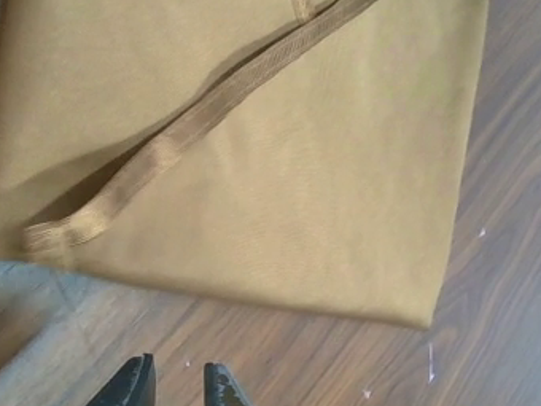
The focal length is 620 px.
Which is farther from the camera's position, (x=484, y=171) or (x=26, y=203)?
(x=484, y=171)

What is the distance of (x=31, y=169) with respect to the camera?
160 mm

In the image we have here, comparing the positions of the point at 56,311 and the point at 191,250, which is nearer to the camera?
the point at 56,311

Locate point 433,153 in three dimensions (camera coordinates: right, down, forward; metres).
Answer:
(0.079, -0.023, 0.315)

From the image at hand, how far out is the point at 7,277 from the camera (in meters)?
0.16

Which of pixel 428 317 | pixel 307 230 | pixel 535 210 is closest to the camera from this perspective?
pixel 307 230

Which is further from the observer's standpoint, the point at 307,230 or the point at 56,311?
the point at 307,230

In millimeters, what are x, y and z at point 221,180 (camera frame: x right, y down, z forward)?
(-17, -7, 212)

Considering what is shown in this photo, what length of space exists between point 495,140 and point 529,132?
0.05 m

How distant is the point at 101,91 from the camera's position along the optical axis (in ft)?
0.57

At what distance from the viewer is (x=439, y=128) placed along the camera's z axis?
12.44 inches

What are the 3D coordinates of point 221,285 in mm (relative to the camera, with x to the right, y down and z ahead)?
(-17, 29, 217)

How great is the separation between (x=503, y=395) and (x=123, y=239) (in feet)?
1.13

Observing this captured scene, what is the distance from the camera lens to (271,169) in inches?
9.06

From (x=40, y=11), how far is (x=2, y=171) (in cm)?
4.2

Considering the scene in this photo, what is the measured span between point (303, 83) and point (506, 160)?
0.636 ft

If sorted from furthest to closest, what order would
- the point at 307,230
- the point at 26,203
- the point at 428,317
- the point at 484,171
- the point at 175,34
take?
the point at 484,171, the point at 428,317, the point at 307,230, the point at 175,34, the point at 26,203

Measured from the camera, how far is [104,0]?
0.567ft

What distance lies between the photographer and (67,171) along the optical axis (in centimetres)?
16.8

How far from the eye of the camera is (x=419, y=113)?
30.1 cm

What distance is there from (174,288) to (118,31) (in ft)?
0.27

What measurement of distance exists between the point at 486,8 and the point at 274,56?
0.533ft

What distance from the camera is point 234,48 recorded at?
0.21 m
